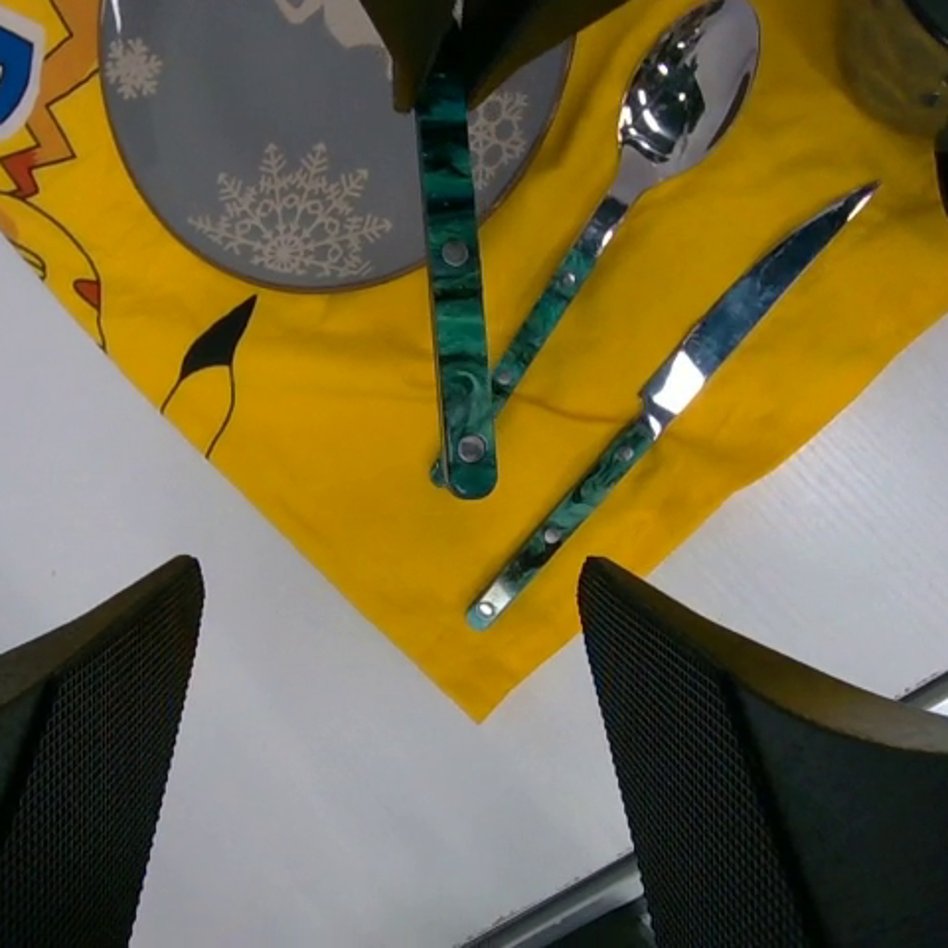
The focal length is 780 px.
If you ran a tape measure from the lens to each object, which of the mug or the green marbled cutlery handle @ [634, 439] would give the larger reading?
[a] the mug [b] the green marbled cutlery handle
b
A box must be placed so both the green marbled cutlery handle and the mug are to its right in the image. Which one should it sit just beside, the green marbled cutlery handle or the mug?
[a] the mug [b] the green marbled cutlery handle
b
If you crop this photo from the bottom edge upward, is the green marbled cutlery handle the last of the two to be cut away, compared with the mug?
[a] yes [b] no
b
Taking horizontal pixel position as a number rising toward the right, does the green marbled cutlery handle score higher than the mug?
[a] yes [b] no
b
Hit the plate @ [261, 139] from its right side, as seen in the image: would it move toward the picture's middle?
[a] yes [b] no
b
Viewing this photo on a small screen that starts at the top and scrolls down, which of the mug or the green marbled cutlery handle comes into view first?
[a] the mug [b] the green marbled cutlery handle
a
